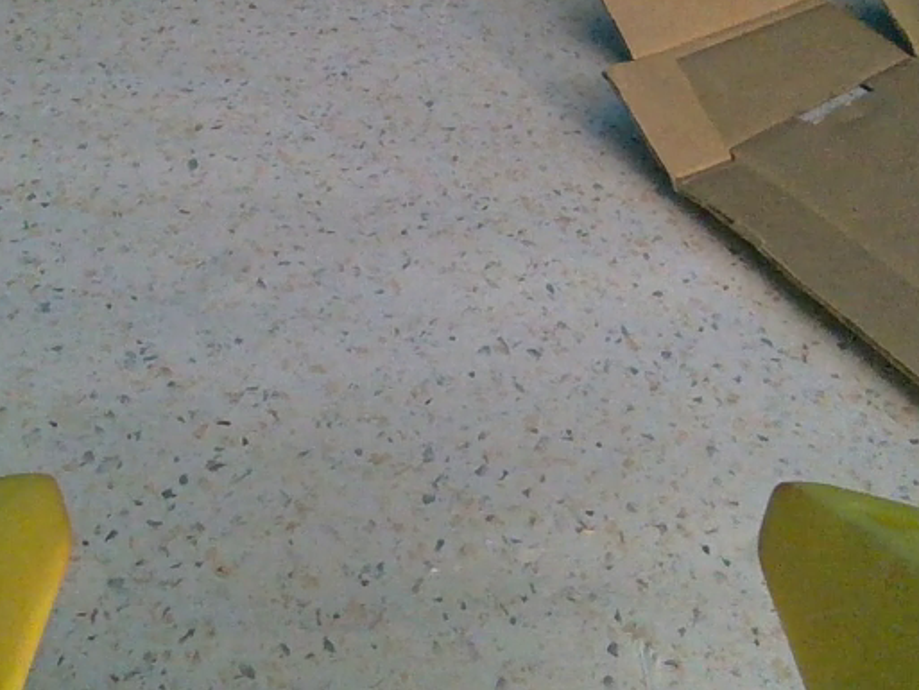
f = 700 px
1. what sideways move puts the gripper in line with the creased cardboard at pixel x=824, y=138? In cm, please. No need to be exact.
right: 17 cm
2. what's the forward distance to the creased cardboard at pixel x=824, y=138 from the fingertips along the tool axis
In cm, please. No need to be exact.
22 cm
